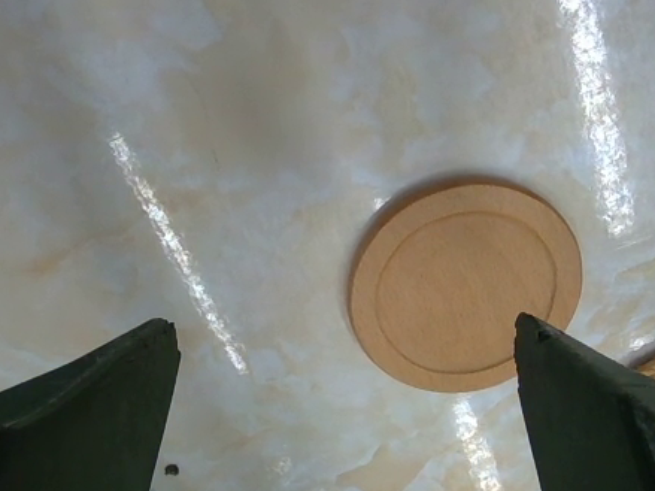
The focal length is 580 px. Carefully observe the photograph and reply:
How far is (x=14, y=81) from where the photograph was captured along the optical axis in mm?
190

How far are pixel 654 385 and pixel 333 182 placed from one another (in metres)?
0.132

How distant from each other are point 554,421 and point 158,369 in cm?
8.7

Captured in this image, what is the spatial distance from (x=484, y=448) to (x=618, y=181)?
13.0 cm

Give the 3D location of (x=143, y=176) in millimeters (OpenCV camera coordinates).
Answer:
(-64, -24, 204)

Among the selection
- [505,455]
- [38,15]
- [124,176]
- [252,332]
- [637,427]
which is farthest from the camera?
[505,455]

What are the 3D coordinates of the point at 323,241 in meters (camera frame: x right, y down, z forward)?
(-0.002, -0.002, 0.216)

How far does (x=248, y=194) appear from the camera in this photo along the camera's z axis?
208 mm

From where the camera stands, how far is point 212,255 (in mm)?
217

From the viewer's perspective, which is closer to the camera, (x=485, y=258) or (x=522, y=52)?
(x=522, y=52)

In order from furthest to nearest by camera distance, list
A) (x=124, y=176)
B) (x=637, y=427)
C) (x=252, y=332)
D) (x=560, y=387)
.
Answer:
(x=252, y=332) → (x=124, y=176) → (x=560, y=387) → (x=637, y=427)

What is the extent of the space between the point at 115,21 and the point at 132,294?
9.7 centimetres

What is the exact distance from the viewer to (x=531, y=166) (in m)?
0.208

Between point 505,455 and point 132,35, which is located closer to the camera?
point 132,35

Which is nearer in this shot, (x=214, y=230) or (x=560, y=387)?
(x=560, y=387)

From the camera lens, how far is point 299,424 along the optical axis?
0.250m

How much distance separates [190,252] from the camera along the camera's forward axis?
216 millimetres

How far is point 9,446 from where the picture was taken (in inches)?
3.06

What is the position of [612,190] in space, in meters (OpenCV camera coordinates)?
(0.105, -0.020, 0.212)

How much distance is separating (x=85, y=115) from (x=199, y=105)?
3.8 cm

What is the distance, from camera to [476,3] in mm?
186

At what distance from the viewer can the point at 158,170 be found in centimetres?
20.4

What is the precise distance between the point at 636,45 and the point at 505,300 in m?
0.099
